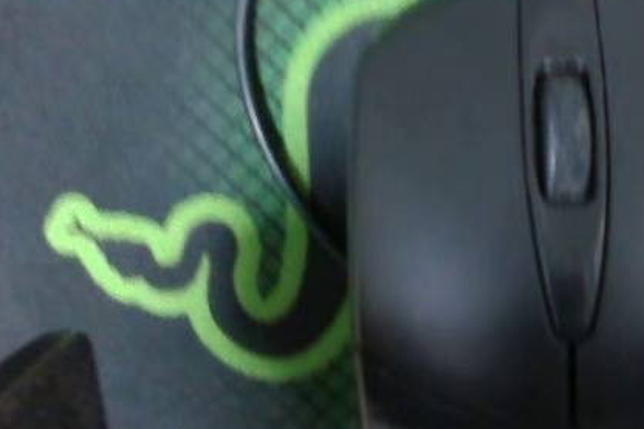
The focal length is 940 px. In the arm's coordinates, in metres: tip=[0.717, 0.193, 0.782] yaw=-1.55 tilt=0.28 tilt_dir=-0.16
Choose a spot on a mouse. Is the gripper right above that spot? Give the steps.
Mouse: pixel (558, 234)
Where the gripper would land: (465, 387)
Offset right in the image ≈ 0.012 m
Offset up in the image ≈ 0.021 m
Image right, in the arm's axes = (cos(yaw), sin(yaw)) = (cos(-1.55), sin(-1.55)) = (0.021, -1.000)
Image up, in the arm's axes = (-sin(yaw), cos(yaw)) = (1.000, 0.021)
Move = offset right × image right + offset up × image up = 0.012 × (0.021, -1.000) + 0.021 × (1.000, 0.021) = (0.021, -0.012) m
New position = tip + move = (0.717, 0.193) + (0.021, -0.012) = (0.738, 0.181) m
Distance to move = √(0.021² + (-0.012)²) = 0.024 m
Lined up (within 0.02 m)? 0.024 ≥ 0.02, so no
